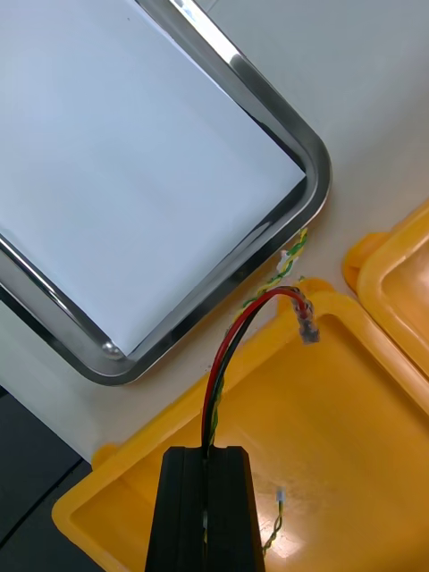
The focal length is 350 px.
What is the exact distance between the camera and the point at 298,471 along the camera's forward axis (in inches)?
12.96

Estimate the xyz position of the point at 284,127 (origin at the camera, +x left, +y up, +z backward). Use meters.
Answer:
(-0.051, 0.104, -0.231)

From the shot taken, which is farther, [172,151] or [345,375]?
[345,375]

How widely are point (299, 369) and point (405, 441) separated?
11.7 cm

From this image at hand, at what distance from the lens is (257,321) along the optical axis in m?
0.299

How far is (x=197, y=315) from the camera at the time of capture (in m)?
0.269

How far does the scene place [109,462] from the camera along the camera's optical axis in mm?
272

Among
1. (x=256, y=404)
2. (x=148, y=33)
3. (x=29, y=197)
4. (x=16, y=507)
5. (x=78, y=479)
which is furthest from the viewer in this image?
(x=78, y=479)

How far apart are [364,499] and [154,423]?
0.735 ft

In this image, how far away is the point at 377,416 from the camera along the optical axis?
1.007ft

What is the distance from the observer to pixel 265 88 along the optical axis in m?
0.224

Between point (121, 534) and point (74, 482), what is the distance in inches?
10.00

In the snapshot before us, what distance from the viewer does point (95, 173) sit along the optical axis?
10.98 inches

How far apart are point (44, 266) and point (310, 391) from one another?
25.5 centimetres

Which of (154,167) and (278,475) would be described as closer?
(154,167)

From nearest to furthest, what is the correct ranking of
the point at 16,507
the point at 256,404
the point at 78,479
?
the point at 256,404 → the point at 16,507 → the point at 78,479

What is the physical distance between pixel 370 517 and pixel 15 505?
1.428 feet

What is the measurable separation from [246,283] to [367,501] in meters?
0.242

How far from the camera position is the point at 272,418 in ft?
1.044

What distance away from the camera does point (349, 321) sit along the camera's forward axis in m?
0.223

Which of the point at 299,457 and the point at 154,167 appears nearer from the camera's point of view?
the point at 154,167

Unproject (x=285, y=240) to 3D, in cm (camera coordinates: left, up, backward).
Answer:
(-5.5, 3.1, -24.7)

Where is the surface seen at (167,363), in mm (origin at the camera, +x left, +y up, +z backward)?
(35, -70, -318)
